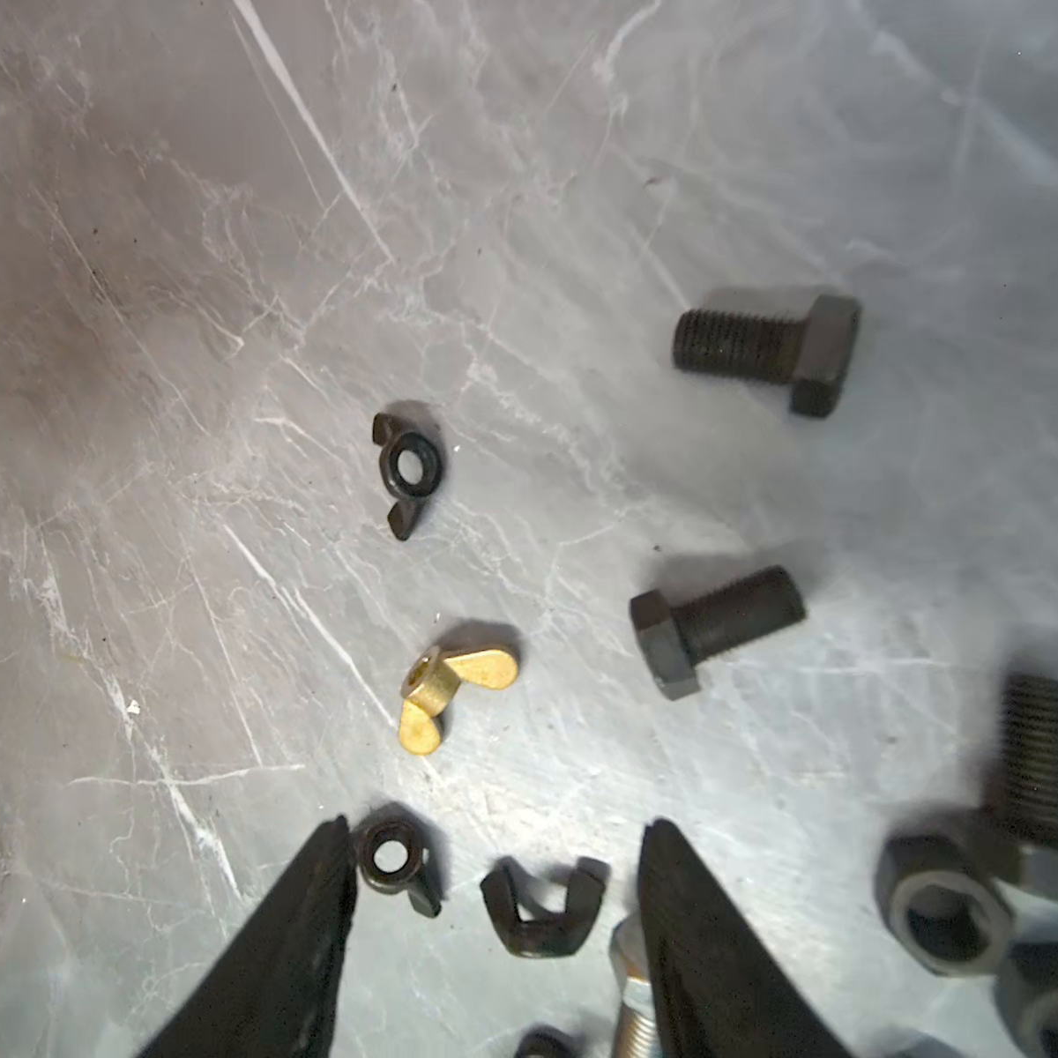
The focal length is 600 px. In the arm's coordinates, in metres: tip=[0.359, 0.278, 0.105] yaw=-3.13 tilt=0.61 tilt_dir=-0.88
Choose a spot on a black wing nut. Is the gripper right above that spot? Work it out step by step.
Black wing nut: at (545, 935)
Spot straight below the gripper: (610, 693)
Gap right in the picture ≈ -0.017 m
Gap up in the picture ≈ -0.065 m
Picture right, in the arm's axes = (cos(yaw), sin(yaw)) = (cos(-3.13), sin(-3.13)) = (-1.000, -0.012)
Picture up, in the arm's axes = (-sin(yaw), cos(yaw)) = (0.012, -1.000)
Move = gap right · picture right + gap up · picture up = -0.017 · (-1.000, -0.012) + (-0.065) · (0.012, -1.000) = (0.016, 0.065) m
Target = tip + move = (0.359, 0.278) + (0.016, 0.065) = (0.375, 0.343) m
Distance to move = √(0.016² + 0.065²) = 0.067 m
Lined up (within 0.02 m)? 0.067 ≥ 0.02, so no
